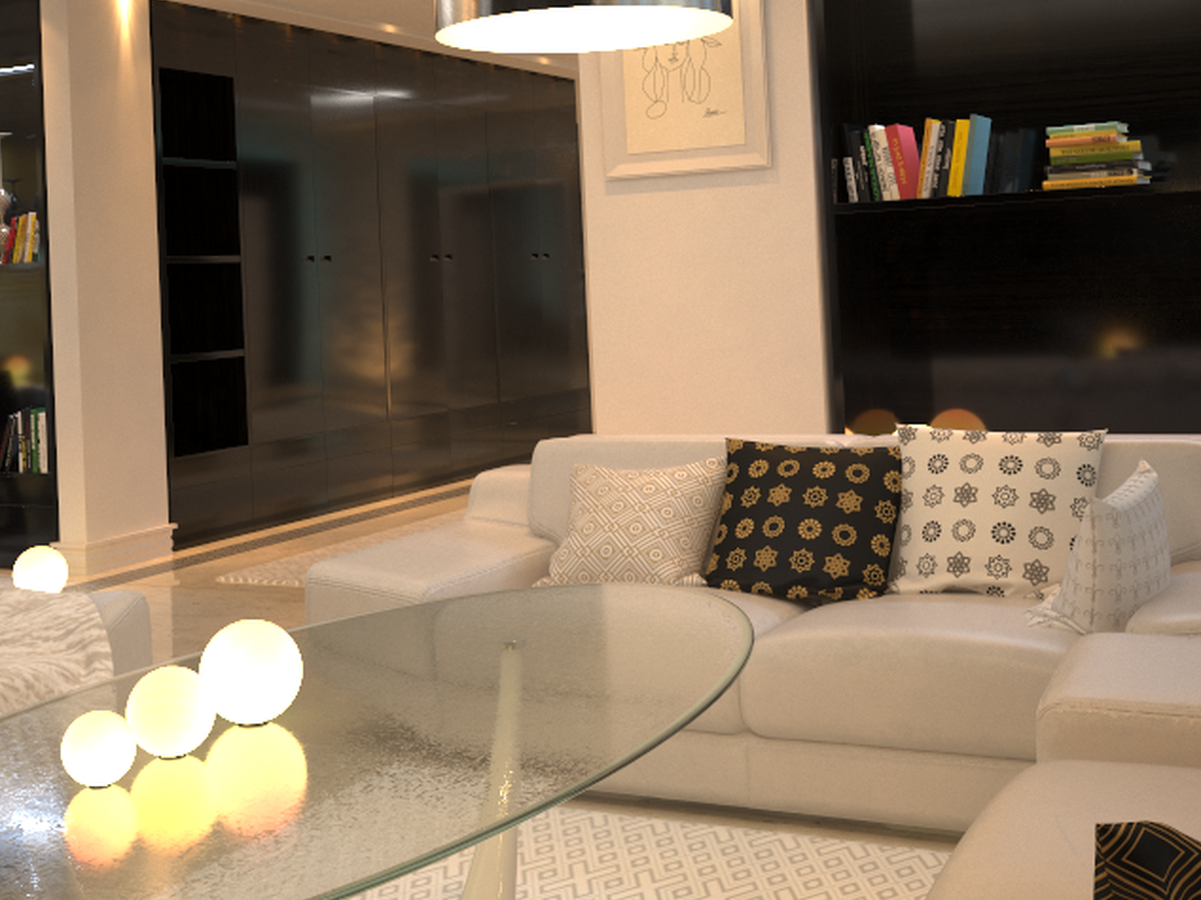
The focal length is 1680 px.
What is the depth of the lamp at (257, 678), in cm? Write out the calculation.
Endpoints: (250, 619), (250, 724)
Actual span ≈ 14.9 cm
Span in pixels = 724 − 619 = 105 px
Distance from the camera = focal length × actual span / span in pixels = 1680 × 14.9 / 105 = 238.4 cm
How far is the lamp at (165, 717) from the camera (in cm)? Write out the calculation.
Endpoints: (170, 665), (170, 758)
Actual span ≈ 12.3 cm
Span in pixels = 758 − 665 = 93 px
Distance from the camera = focal length × actual span / span in pixels = 1680 × 12.3 / 93 = 222.2 cm
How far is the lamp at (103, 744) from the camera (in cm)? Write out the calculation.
Endpoints: (98, 710), (98, 787)
Actual span ≈ 9.7 cm
Span in pixels = 787 − 710 = 77 px
Distance from the camera = focal length × actual span / span in pixels = 1680 × 9.7 / 77 = 211.6 cm
